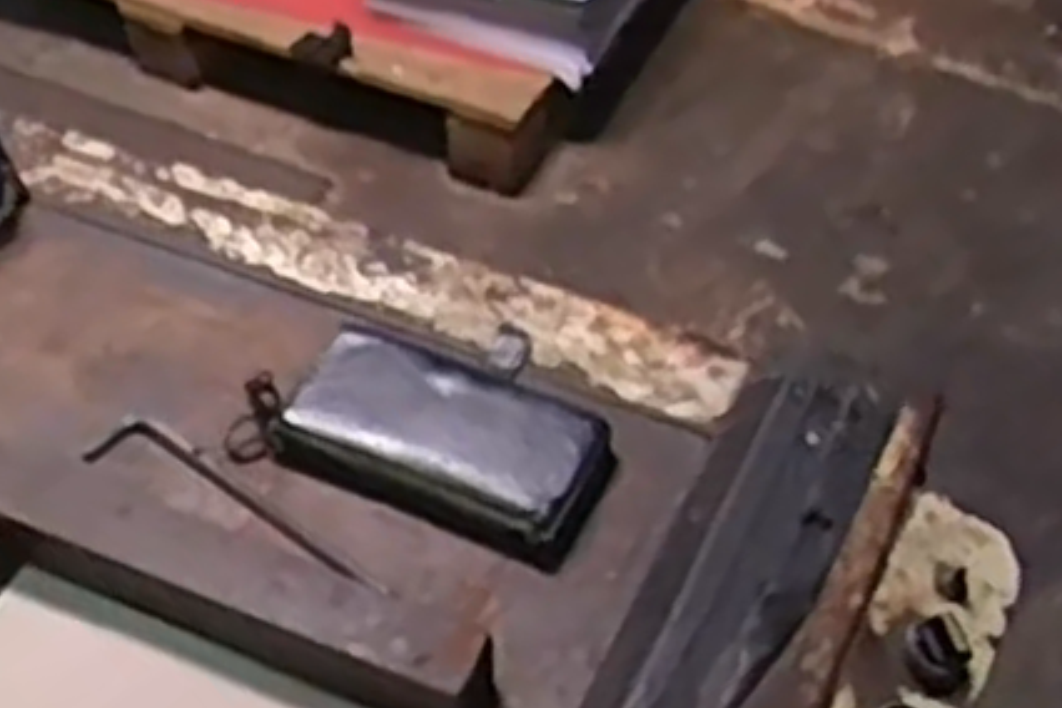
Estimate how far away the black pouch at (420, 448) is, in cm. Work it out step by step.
Endpoints: (305, 376), (598, 499)
Actual span ~ 15.7 cm
Span in pixels = sqrt((598 - 305)**2 + (499 - 376)**2) = 318 px
Focal length ~ 1550 px
Distance = focal length * actual span / span in pixels = 1550 * 15.7 / 318 = 76.5 cm
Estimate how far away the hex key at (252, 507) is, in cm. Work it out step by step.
Endpoints: (82, 455), (380, 588)
Actual span ~ 15.9 cm
Span in pixels = sqrt((380 - 82)**2 + (588 - 455)**2) = 326 px
Distance = focal length * actual span / span in pixels = 1550 * 15.9 / 326 = 75.6 cm
